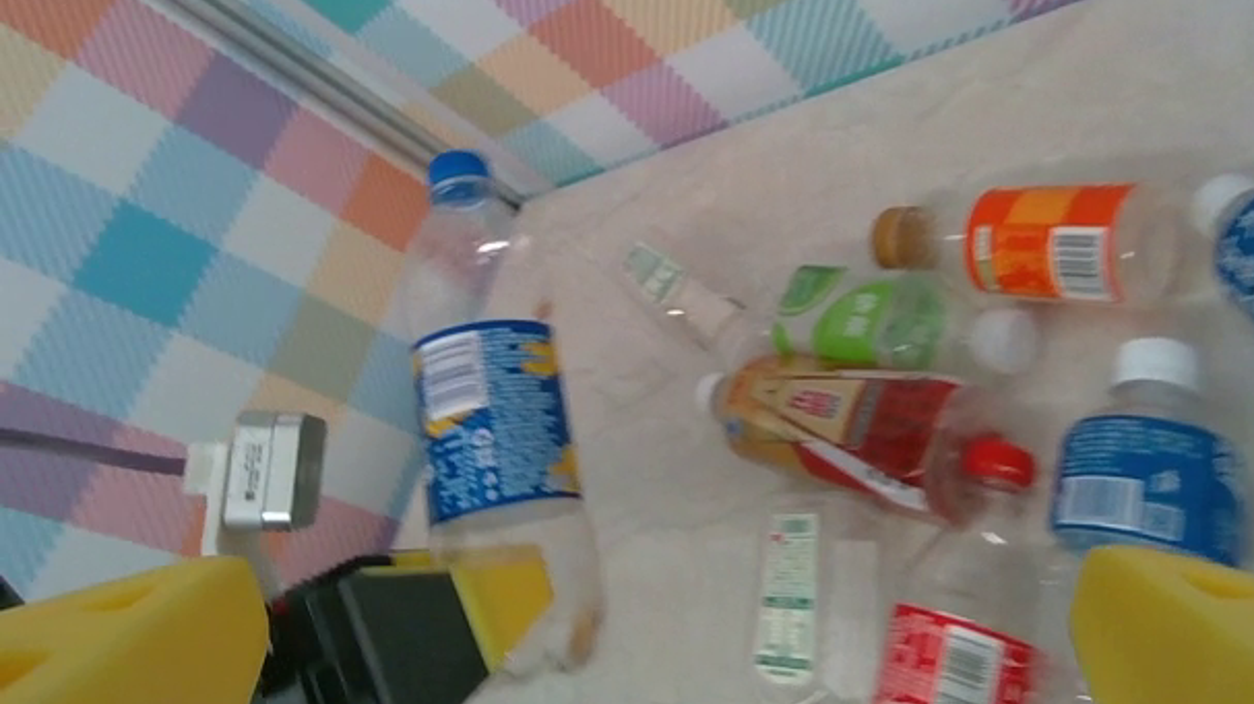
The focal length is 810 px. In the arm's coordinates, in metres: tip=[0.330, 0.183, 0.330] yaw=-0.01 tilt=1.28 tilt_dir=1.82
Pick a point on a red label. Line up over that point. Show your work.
Red label: at (953, 682)
Spot straight below the gripper: below the image
Error right in the image ~ -0.075 m
Error up in the image ~ 0.056 m
Image right, in the arm's axes = (cos(yaw), sin(yaw)) = (cos(-0.01), sin(-0.01)) = (1.000, -0.010)
Image up, in the arm's axes = (-sin(yaw), cos(yaw)) = (0.010, 1.000)
Move = error right * image right + error up * image up = -0.075 * (1.000, -0.010) + 0.056 * (0.010, 1.000) = (-0.074, 0.057) m
New position = tip + move = (0.330, 0.183) + (-0.074, 0.057) = (0.256, 0.240) m
Distance to move = sqrt((-0.074)**2 + 0.057**2) = 0.093 m
Lined up before the move (within 0.02 m)? 0.093 >= 0.02, so no
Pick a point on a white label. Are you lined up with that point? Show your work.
White label: at (788, 605)
Spot straight below the gripper: below the image
Error right in the image ~ -0.146 m
Error up in the image ~ 0.104 m
Image right, in the arm's axes = (cos(yaw), sin(yaw)) = (cos(-0.01), sin(-0.01)) = (1.000, -0.010)
Image up, in the arm's axes = (-sin(yaw), cos(yaw)) = (0.010, 1.000)
Move = error right * image right + error up * image up = -0.146 * (1.000, -0.010) + 0.104 * (0.010, 1.000) = (-0.145, 0.105) m
New position = tip + move = (0.330, 0.183) + (-0.145, 0.105) = (0.185, 0.288) m
Distance to move = sqrt((-0.145)**2 + 0.105**2) = 0.179 m
Lined up (within 0.02 m)? 0.179 >= 0.02, so no
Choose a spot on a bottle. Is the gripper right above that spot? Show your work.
Bottle: at (503, 471)
Spot straight below the gripper: below the image
Error right in the image ~ -0.166 m
Error up in the image ~ 0.116 m
Image right, in the arm's axes = (cos(yaw), sin(yaw)) = (cos(-0.01), sin(-0.01)) = (1.000, -0.010)
Image up, in the arm's axes = (-sin(yaw), cos(yaw)) = (0.010, 1.000)
Move = error right * image right + error up * image up = -0.166 * (1.000, -0.010) + 0.116 * (0.010, 1.000) = (-0.165, 0.118) m
New position = tip + move = (0.330, 0.183) + (-0.165, 0.118) = (0.165, 0.301) m
Distance to move = sqrt((-0.165)**2 + 0.118**2) = 0.203 m
Lined up (within 0.02 m)? 0.203 >= 0.02, so no
